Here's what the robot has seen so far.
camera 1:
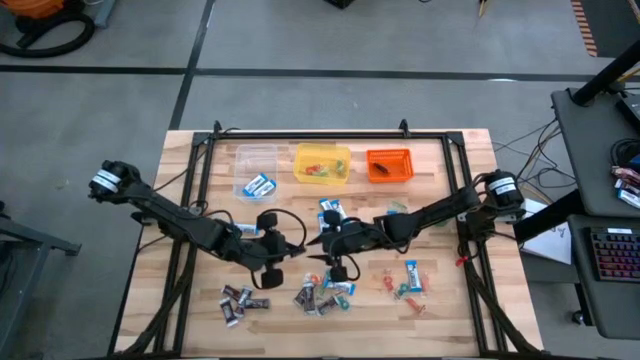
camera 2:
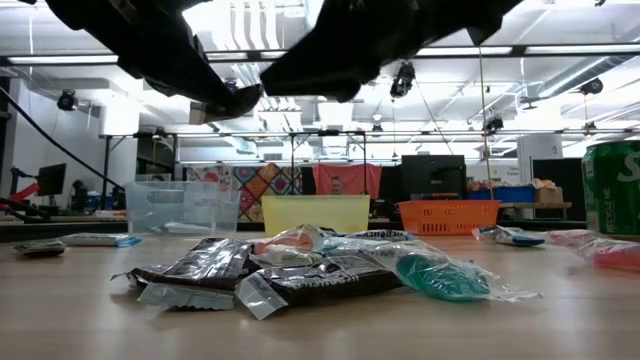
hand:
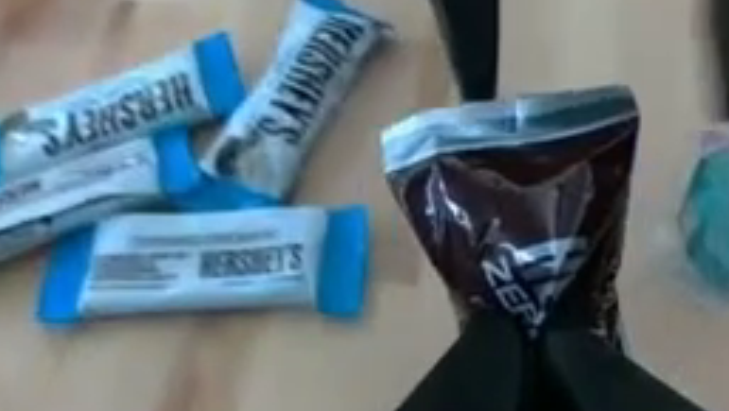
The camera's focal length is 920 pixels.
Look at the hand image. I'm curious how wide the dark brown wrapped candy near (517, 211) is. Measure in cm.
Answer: 2.7 centimetres
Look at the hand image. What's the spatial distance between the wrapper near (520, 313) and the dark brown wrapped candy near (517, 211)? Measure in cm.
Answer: 1.2 centimetres
